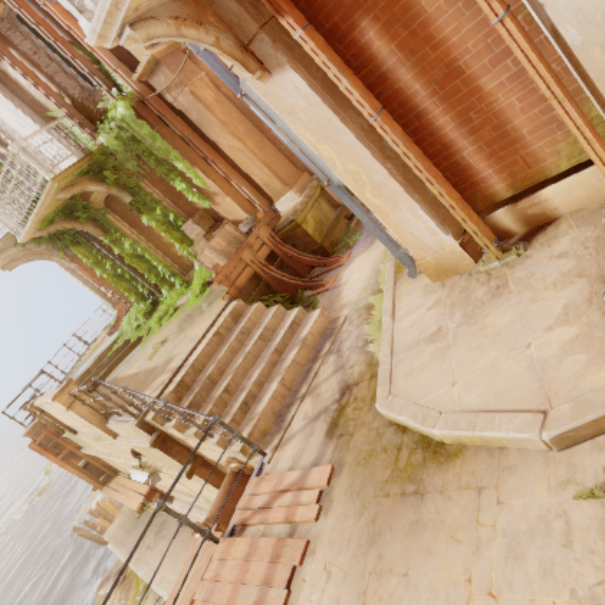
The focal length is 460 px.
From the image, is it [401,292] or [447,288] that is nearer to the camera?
[447,288]

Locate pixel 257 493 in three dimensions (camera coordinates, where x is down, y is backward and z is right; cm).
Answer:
(239, -629, -53)

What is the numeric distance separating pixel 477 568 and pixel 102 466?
17.2 metres

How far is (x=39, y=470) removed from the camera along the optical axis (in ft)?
232

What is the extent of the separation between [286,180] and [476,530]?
8765 mm

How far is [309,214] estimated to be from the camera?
420 inches

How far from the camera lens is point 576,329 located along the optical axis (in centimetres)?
372

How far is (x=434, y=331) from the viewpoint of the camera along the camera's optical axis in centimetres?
531

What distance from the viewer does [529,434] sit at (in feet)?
11.3

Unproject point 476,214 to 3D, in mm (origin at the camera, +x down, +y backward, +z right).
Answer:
(-1016, -5009, 1994)

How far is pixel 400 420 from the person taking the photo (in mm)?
4831

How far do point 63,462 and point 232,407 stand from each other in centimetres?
1277

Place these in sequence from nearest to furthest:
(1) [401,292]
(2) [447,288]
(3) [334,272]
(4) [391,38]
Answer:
1. (4) [391,38]
2. (2) [447,288]
3. (1) [401,292]
4. (3) [334,272]

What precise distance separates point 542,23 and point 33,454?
330ft

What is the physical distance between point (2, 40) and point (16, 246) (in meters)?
6.57

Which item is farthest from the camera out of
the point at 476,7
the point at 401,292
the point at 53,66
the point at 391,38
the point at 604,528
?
the point at 53,66

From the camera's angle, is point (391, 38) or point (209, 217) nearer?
point (391, 38)

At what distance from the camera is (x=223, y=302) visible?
33.4ft

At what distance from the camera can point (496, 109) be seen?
4334 mm

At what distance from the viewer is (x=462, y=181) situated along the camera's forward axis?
5.14 m

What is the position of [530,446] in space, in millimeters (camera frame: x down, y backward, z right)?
(1089, -3554, 1774)

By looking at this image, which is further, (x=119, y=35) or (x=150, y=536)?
(x=150, y=536)

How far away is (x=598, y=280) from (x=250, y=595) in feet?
15.0
